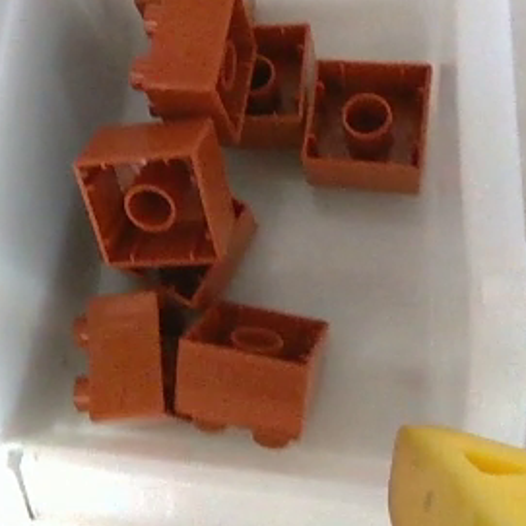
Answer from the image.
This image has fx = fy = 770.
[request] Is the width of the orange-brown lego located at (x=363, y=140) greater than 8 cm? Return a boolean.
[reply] False
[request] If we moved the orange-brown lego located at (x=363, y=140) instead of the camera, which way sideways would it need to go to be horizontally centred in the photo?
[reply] Left.
